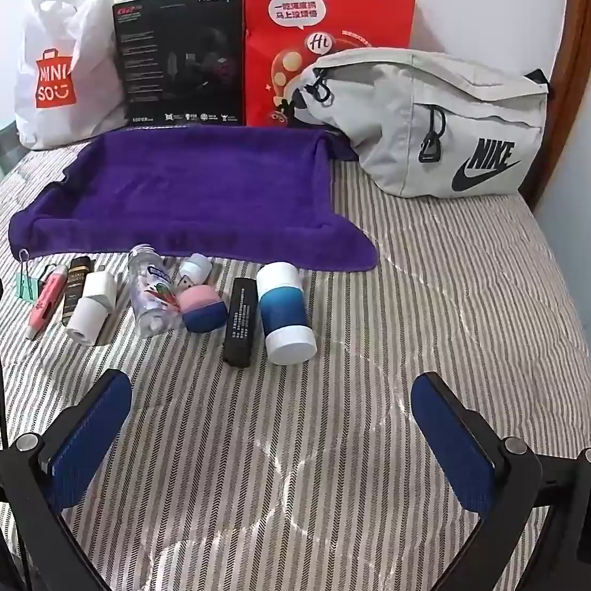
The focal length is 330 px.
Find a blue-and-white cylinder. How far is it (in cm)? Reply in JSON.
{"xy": [284, 310], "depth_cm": 23.4}
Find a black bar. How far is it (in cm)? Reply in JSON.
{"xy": [240, 321], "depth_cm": 25.3}
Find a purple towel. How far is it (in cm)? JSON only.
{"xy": [191, 187], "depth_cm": 37.4}
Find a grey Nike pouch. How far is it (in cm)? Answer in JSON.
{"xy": [436, 129], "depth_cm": 30.3}
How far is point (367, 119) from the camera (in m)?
0.339
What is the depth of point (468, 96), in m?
0.308
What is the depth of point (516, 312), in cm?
27.2
